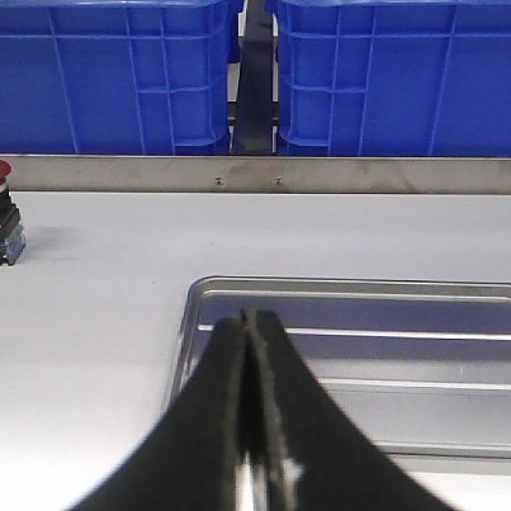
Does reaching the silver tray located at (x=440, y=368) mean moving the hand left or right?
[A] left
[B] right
[B] right
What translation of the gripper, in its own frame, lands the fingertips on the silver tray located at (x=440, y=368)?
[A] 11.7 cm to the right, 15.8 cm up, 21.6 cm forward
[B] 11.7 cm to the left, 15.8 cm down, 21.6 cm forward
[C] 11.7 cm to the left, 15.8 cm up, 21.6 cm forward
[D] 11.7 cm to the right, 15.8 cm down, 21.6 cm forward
[D] 11.7 cm to the right, 15.8 cm down, 21.6 cm forward
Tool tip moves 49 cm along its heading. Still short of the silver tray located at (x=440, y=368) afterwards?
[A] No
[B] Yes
[A] No
